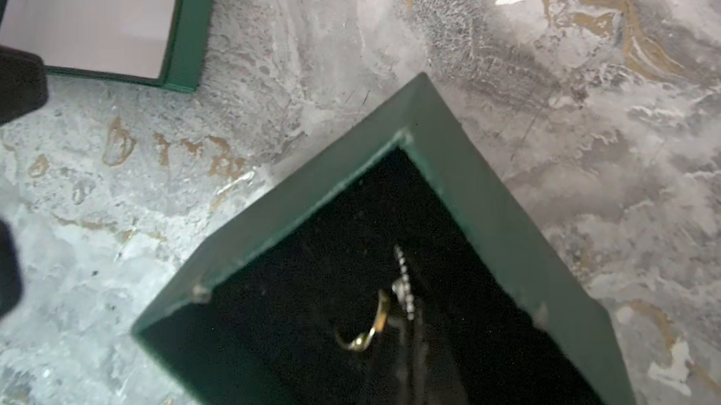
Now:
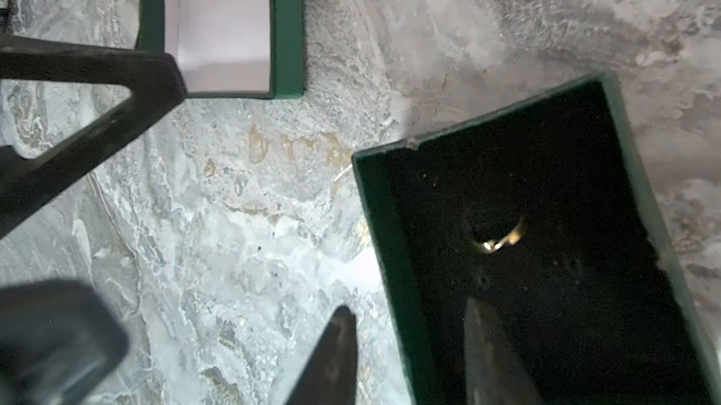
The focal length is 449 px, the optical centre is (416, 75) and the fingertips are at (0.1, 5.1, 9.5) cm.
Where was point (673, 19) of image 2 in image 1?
[581, 70]
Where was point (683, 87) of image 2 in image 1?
[585, 131]
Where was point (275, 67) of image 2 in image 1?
[171, 52]
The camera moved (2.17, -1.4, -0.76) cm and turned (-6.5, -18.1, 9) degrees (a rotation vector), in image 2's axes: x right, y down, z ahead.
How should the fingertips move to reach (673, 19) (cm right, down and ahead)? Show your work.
In image 1: (581, 70)
Lens distortion: small
Without the rotation = (581, 70) rotated by (6.5, 18.1, -9) degrees = (765, -32)
Shift in x = 765 - 673 = 92 px
Pixels from centre = 765 - 416 = 349 px
Depth = (focal length * move right - pixels from centre * move ahead) / shift = (449 * 2.17 - 349 * (-0.76)) / 92 = (974.33 - (-265.24)) / 92 = 1239.57 / 92 = 13.5 cm
Right of the camera = (x - centre x) * depth / focal length = (673 - 416) * 13.5 / 449 = 7.7 cm
Down from the camera = (y - centre y) * depth / focal length = (19 - 75) * 13.5 / 449 = -1.7 cm
Offset = (right, down, depth) - fingertips = (7.7, -1.7, 13.5) - (0.1, 5.1, 9.5) = (7.6, -6.8, 4.0) cm
Between the fingers? no
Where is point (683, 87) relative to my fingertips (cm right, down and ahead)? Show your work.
In image 1: (585, 131)
Lens distortion: small
Without the rotation = (585, 131) rotated by (6.5, 18.1, -9) degrees = (778, 41)
Shift in x = 778 - 683 = 95 px
Pixels from centre = 778 - 416 = 362 px
Depth = (focal length * move right - pixels from centre * move ahead) / shift = (449 * 2.17 - 362 * (-0.76)) / 95 = (974.33 - (-275.12)) / 95 = 1249.45 / 95 = 13.2 cm
Right of the camera = (x - centre x) * depth / focal length = (683 - 416) * 13.2 / 449 = 7.8 cm
Down from the camera = (y - centre y) * depth / focal length = (87 - 75) * 13.2 / 449 = 0.4 cm
Offset = (right, down, depth) - fingertips = (7.8, 0.4, 13.2) - (0.1, 5.1, 9.5) = (7.7, -4.7, 3.7) cm
Between the fingers? no
